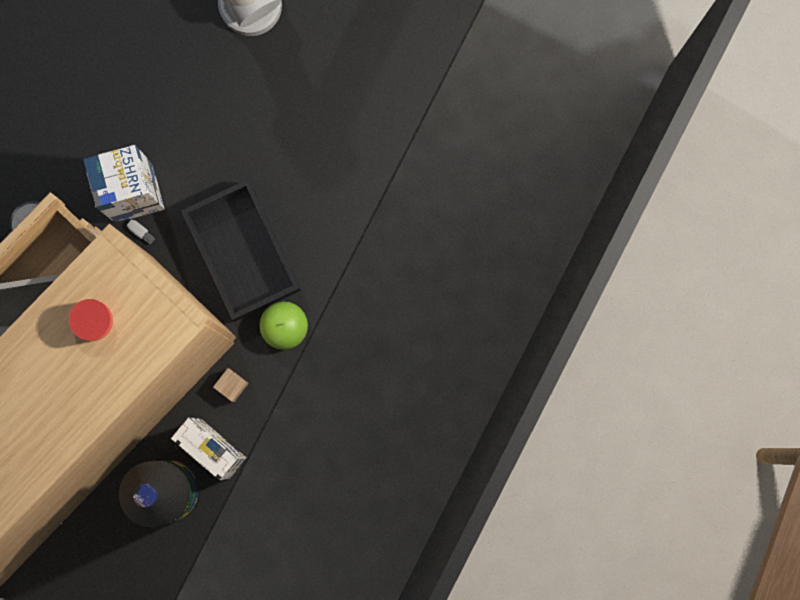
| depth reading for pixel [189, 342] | 2.7 m. |
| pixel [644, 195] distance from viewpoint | 2.7 m. |
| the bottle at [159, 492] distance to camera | 2.8 m. |
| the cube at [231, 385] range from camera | 3.1 m. |
